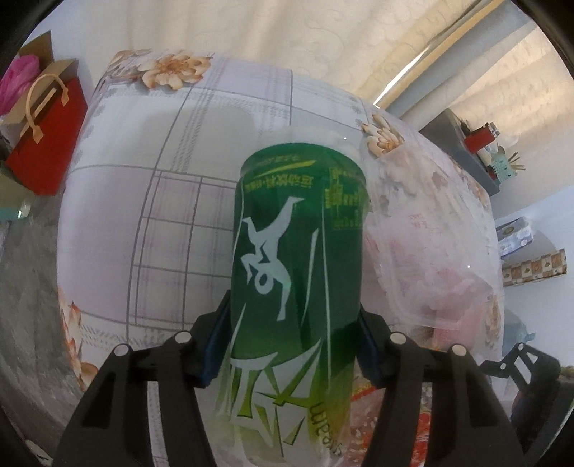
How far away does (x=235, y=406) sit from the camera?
7.1 cm

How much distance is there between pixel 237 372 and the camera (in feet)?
0.245

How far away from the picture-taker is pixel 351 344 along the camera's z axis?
0.281ft

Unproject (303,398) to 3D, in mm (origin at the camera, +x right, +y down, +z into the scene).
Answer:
(7, 61, 70)

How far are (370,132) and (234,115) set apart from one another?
0.163 metres

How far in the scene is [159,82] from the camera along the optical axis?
15.6 cm

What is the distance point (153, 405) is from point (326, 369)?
0.406ft

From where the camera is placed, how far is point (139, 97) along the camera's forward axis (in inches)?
5.74

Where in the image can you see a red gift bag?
(47, 144)

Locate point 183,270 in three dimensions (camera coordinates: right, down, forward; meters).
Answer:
(-0.068, 0.018, 0.133)

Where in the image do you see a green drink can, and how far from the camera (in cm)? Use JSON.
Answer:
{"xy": [298, 216], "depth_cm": 8.8}

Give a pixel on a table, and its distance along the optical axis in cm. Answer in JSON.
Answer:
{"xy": [144, 216], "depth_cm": 13.0}

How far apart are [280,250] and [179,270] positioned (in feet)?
0.272

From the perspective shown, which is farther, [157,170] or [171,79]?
[171,79]

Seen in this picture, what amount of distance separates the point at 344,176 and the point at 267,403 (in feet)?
0.340

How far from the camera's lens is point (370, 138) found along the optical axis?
0.232 meters

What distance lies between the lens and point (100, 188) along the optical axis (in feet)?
0.396

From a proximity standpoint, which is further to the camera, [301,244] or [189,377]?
[301,244]

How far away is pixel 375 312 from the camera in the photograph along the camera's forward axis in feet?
0.572

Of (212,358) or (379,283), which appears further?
(379,283)
